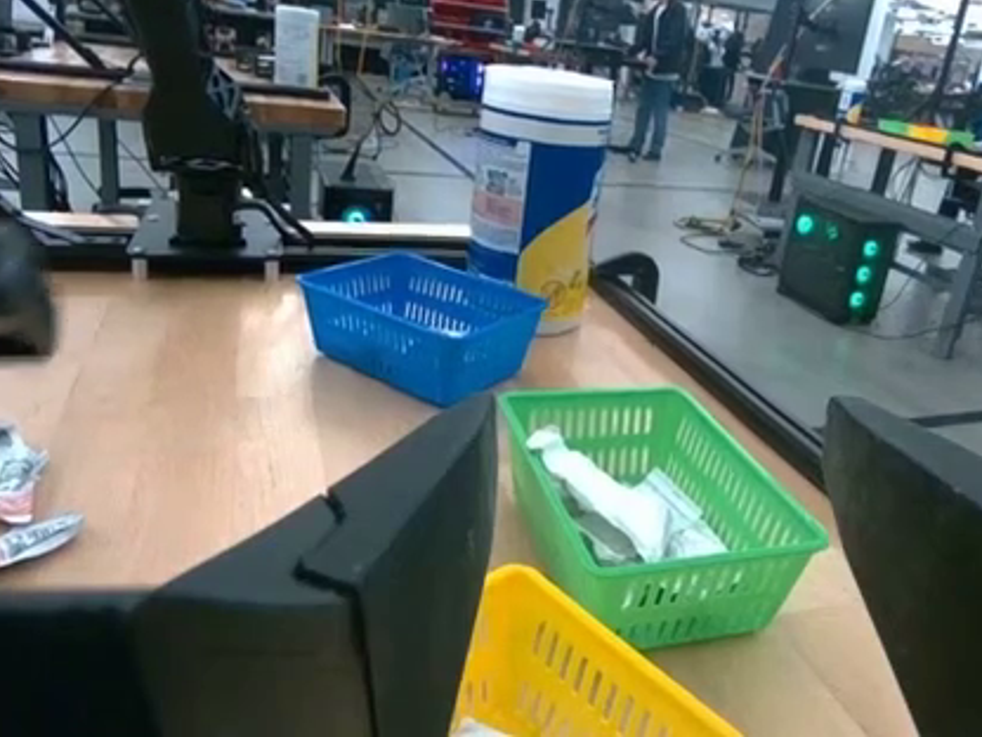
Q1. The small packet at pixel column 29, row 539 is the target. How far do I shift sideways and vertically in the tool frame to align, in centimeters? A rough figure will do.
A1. Left: 26 centimeters and down: 16 centimeters

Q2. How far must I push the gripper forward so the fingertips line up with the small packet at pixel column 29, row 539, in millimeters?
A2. 193 millimeters

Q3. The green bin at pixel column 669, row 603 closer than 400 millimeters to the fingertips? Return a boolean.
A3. True

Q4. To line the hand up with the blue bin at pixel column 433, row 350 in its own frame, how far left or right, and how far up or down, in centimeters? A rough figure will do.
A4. Left: 11 centimeters and down: 15 centimeters

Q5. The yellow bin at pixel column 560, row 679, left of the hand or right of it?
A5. Left

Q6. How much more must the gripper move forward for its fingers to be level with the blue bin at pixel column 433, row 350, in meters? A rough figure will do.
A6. 0.38 meters

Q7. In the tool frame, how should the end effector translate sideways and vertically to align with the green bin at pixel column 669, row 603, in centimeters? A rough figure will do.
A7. Right: 3 centimeters and down: 18 centimeters

